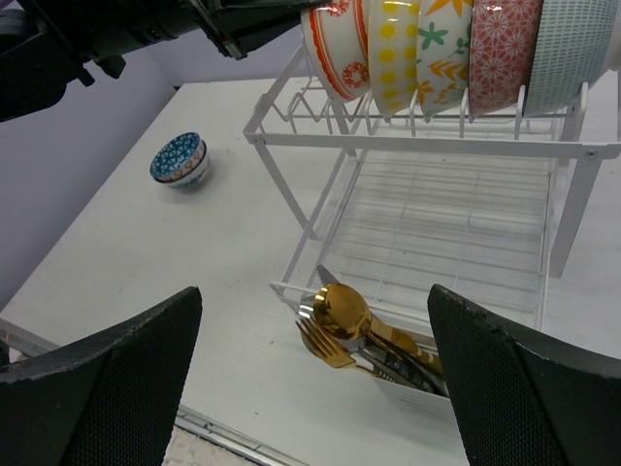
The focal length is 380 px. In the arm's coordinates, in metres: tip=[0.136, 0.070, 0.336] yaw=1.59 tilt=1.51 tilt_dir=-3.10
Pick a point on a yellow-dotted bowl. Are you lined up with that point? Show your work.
Yellow-dotted bowl: at (393, 21)
Going straight down, the gripper lands at: (415, 428)
Gap right in the image ≈ 0.053 m, after correcting for the viewing angle (in raw pixels, the point is left of the landing spot)
Gap up in the image ≈ 0.195 m
Image right, in the arm's axes = (cos(yaw), sin(yaw)) = (cos(1.59), sin(1.59)) = (-0.019, 1.000)
Image up, in the arm's axes = (-sin(yaw), cos(yaw)) = (-1.000, -0.019)
Move = gap right × image right + gap up × image up = 0.053 × (-0.019, 1.000) + 0.195 × (-1.000, -0.019) = (-0.196, 0.049) m
Target = tip + move = (0.136, 0.070) + (-0.196, 0.049) = (-0.060, 0.119) m
Distance to move = √((-0.196)² + 0.049²) = 0.202 m
Lined up (within 0.02 m)? 0.202 ≥ 0.02, so no
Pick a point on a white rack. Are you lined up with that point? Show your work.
White rack: at (428, 203)
Going straight down, the gripper lands at: (415, 428)
Gap right in the image ≈ 0.061 m
Gap up in the image ≈ 0.298 m
Image right, in the arm's axes = (cos(yaw), sin(yaw)) = (cos(1.59), sin(1.59)) = (-0.019, 1.000)
Image up, in the arm's axes = (-sin(yaw), cos(yaw)) = (-1.000, -0.019)
Move = gap right × image right + gap up × image up = 0.061 × (-0.019, 1.000) + 0.298 × (-1.000, -0.019) = (-0.299, 0.055) m
Target = tip + move = (0.136, 0.070) + (-0.299, 0.055) = (-0.163, 0.125) m
Distance to move = √((-0.299)² + 0.055²) = 0.304 m
Lined up (within 0.02 m)? 0.304 ≥ 0.02, so no
